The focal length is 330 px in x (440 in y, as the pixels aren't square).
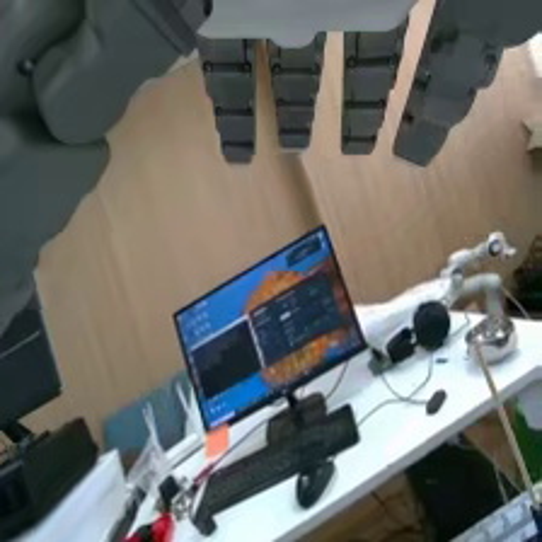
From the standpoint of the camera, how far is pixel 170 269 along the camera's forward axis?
2735 millimetres

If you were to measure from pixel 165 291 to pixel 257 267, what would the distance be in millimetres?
1844

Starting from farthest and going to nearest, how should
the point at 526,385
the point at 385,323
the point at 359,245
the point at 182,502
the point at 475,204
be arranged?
the point at 475,204, the point at 359,245, the point at 385,323, the point at 182,502, the point at 526,385

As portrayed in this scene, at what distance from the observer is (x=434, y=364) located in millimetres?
927

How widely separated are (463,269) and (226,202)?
1.942 metres

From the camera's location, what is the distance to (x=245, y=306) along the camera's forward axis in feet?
3.545

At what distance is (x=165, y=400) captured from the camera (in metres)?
2.422

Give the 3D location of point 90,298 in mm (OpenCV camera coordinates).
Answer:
(-1498, 179, 2686)

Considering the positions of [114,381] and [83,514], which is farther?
[114,381]

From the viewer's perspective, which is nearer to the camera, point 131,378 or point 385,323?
point 385,323

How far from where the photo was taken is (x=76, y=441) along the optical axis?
43.46 inches

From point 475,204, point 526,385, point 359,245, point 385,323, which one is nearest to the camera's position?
point 526,385

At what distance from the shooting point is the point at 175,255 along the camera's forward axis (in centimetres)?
274.5

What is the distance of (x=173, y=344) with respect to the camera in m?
2.705

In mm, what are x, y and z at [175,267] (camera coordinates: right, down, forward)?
(-819, -14, 2739)

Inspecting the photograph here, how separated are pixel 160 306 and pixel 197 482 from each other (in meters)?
1.852

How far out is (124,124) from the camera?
278.0cm

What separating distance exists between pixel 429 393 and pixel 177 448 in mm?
969

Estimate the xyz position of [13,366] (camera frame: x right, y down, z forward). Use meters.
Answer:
(-0.811, 0.227, 1.021)

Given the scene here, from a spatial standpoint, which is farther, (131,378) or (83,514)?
(131,378)

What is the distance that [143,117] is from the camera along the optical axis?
279.5 cm

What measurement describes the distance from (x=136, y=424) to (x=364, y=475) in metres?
2.193
